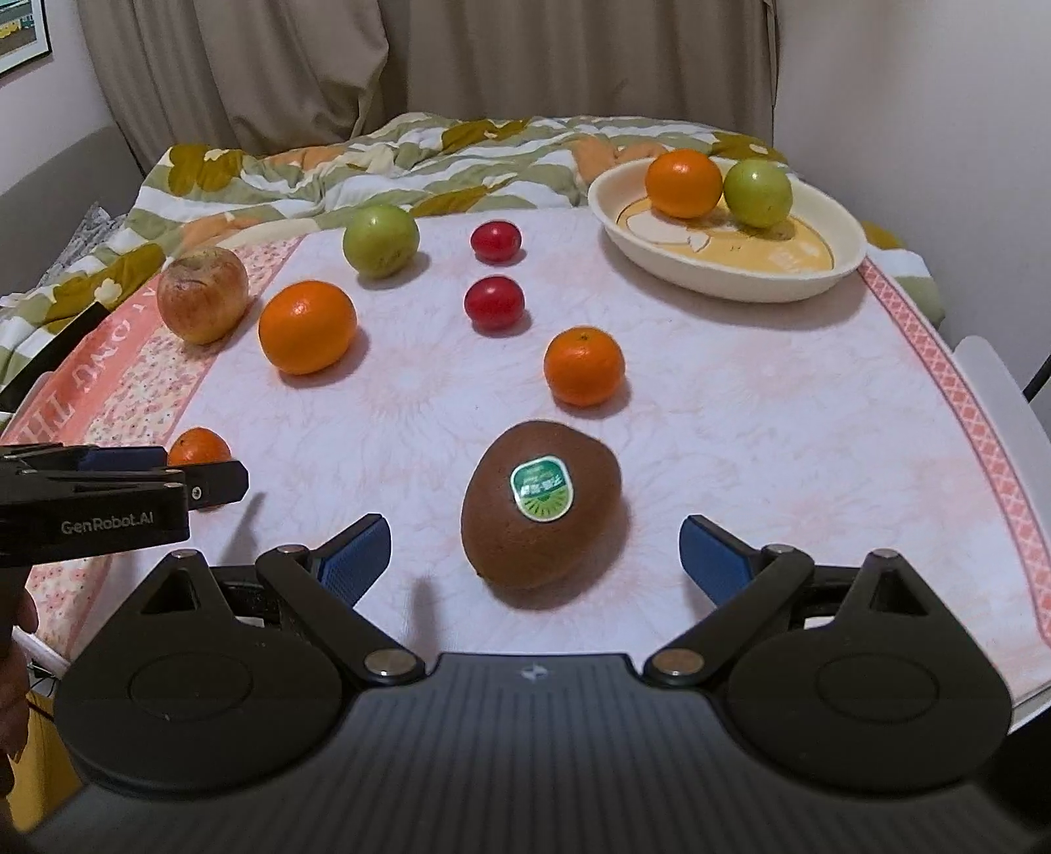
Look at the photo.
With the kiwi seen at (542,499) as reference, camera depth of the orange fruit seen at (308,324): farther.
Left/right direction to push the orange fruit seen at (308,324) to the plate seen at (618,188): right.
Distance to the camera of the plate seen at (618,188), compared with the kiwi seen at (542,499): farther.
The way the kiwi seen at (542,499) must go, vertically in the frame, to land at the orange fruit seen at (308,324) is up.
Sliding the plate seen at (618,188) over to the orange fruit seen at (308,324) would move it in the image in this vertical direction: down.
camera-frame move from the kiwi seen at (542,499) to the green fruit seen at (381,238): 103 mm to the left, 139 mm up and 159 mm forward
